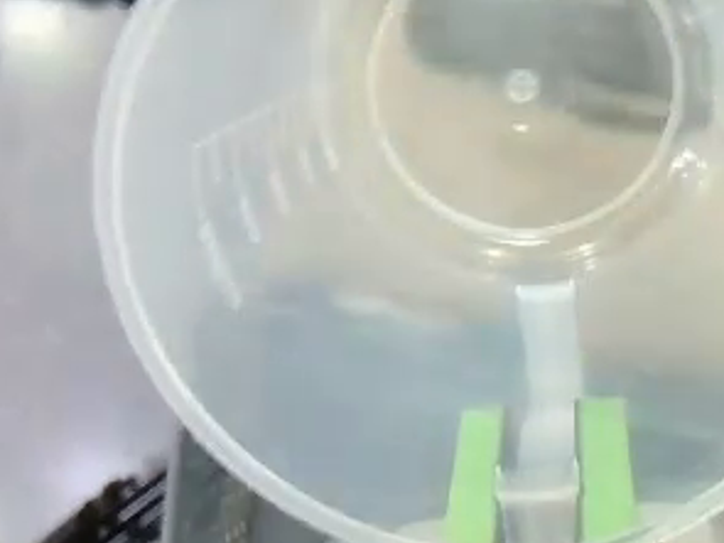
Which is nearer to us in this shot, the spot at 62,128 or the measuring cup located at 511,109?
The measuring cup located at 511,109 is in front.

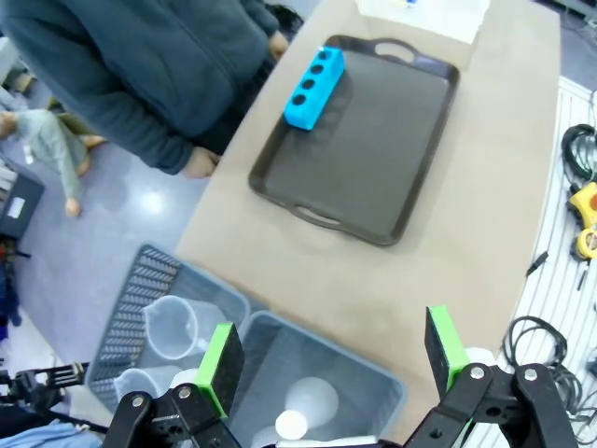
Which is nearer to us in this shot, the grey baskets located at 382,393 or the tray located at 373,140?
The grey baskets is in front.

